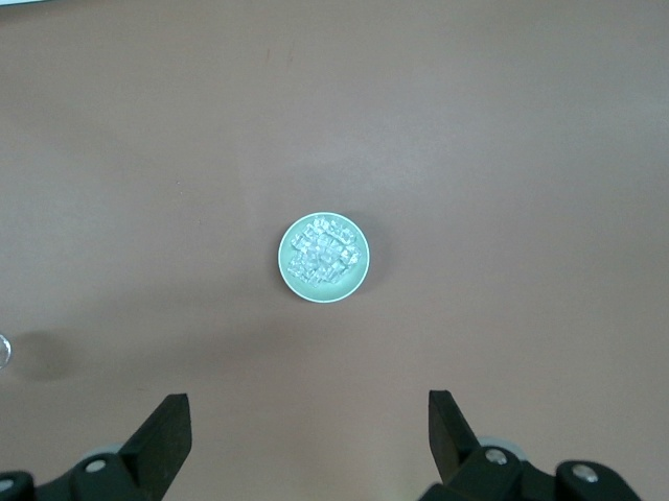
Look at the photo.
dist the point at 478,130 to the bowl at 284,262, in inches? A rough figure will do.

14

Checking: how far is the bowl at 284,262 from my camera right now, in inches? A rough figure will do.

24

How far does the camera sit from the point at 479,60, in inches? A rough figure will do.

25

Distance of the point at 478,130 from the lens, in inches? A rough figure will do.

25

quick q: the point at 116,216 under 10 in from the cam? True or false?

false

